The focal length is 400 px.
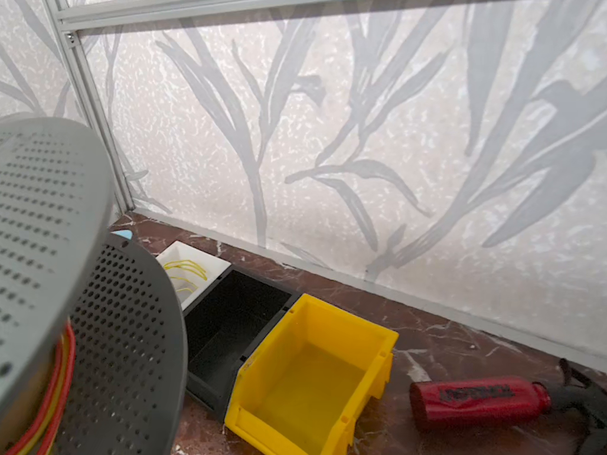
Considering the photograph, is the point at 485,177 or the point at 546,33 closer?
the point at 546,33

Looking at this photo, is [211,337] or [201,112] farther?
[201,112]

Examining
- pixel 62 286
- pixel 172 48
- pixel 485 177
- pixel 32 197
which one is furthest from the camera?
pixel 172 48

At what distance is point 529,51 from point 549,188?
136mm

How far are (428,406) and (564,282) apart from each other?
0.736 feet

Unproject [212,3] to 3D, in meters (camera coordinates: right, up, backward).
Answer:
(-0.123, 0.276, -0.540)

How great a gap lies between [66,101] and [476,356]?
0.824 m

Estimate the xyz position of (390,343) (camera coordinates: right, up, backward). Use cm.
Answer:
(8.8, -12.2, -47.7)

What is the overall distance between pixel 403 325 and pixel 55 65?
0.768 m

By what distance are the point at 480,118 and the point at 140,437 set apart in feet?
1.626

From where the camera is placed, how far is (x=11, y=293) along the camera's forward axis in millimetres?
78

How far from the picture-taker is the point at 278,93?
0.608 m

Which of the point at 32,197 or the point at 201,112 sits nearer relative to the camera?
the point at 32,197

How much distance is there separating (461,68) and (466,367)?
32.0cm

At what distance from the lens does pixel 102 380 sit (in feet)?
0.407

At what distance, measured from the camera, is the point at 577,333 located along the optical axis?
0.589 metres

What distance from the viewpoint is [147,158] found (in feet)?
2.693

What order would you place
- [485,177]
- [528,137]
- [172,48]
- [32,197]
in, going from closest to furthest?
[32,197]
[528,137]
[485,177]
[172,48]

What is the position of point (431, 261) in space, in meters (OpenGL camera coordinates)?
(0.165, -0.048, -0.632)

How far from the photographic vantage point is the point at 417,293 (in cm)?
66.7

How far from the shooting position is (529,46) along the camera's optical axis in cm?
46.9

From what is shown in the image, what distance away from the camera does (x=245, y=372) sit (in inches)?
17.41

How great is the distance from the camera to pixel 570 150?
499 mm
